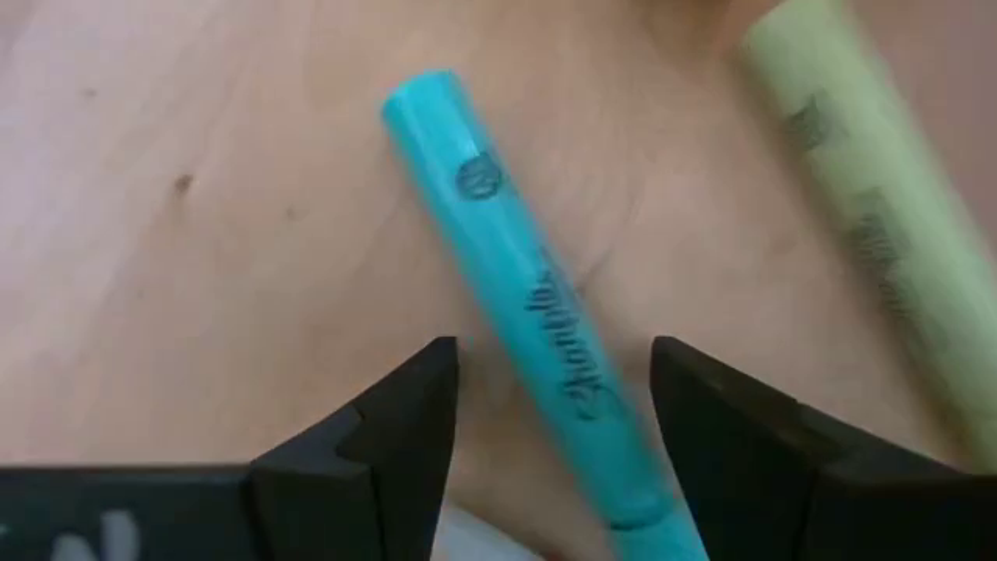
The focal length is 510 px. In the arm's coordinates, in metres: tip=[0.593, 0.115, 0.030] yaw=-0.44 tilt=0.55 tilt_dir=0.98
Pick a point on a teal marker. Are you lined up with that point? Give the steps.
Teal marker: pixel (538, 318)
Going straight down, the gripper lands at: (547, 366)
Offset right in the picture: about -0.005 m
Offset up in the picture: about 0.008 m
Picture right, in the arm's axes = (cos(yaw), sin(yaw)) = (cos(-0.44), sin(-0.44)) = (0.905, -0.426)
Picture up, in the arm's axes = (-sin(yaw), cos(yaw)) = (0.426, 0.905)
Move = offset right * picture right + offset up * picture up = -0.005 * (0.905, -0.426) + 0.008 * (0.426, 0.905) = (-0.001, 0.009) m
New position = tip + move = (0.593, 0.115) + (-0.001, 0.009) = (0.592, 0.124) m
Distance to move = sqrt((-0.001)^2 + 0.009^2) = 0.009 m
Lined up (within 0.02 m)? 0.009 < 0.02, so yes
